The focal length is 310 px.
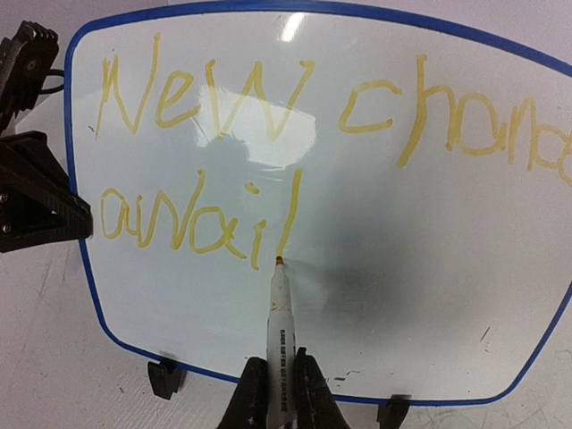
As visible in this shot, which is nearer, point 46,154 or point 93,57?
point 93,57

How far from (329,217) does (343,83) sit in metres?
0.06

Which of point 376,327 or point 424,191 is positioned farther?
point 376,327

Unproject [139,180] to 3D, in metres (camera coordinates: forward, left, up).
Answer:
(0.140, 0.068, 0.017)

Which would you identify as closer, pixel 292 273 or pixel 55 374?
pixel 292 273

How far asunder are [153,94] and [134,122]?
17mm

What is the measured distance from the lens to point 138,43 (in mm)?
115

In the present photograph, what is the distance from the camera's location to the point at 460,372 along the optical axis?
0.15 m

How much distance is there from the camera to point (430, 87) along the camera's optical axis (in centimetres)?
10.3

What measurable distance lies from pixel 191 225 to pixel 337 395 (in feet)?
0.45

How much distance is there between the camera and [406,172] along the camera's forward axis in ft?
0.38

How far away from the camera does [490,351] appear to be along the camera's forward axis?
0.14 meters

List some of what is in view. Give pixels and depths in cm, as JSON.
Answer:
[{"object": "whiteboard", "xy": [429, 295], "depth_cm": 13.4}, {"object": "marker", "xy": [279, 308], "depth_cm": 11.3}]

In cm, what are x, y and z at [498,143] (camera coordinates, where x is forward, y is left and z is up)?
(10.4, -9.2, 3.0)

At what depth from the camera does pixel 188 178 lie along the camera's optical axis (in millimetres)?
135

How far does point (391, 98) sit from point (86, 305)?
0.28 m

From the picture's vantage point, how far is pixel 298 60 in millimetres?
109

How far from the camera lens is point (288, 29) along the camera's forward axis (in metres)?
0.10
